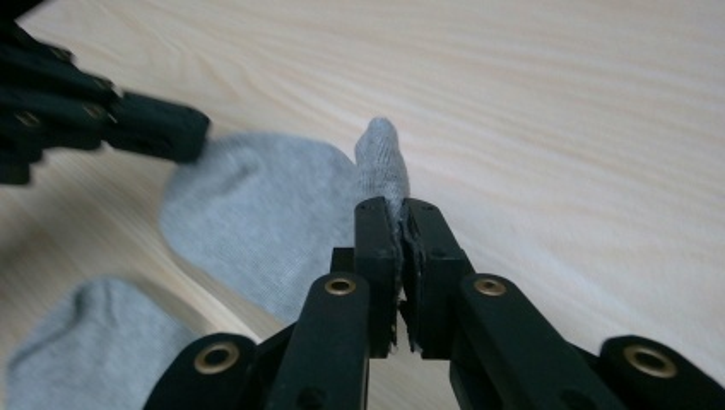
The straight-line distance between the surface at (x=301, y=284) and the surface at (x=262, y=21) is 226 millimeters.
From the camera's viewpoint, the closer of the surface at (x=301, y=284) and the surface at (x=262, y=21) is the surface at (x=301, y=284).
Measured from the camera, the sock at (x=257, y=205) is 165 millimeters away.
Weighing the surface at (x=269, y=110) against the surface at (x=503, y=105) for camera distance, the nearer is the surface at (x=503, y=105).
The surface at (x=618, y=19) sits 221 millimeters from the camera.
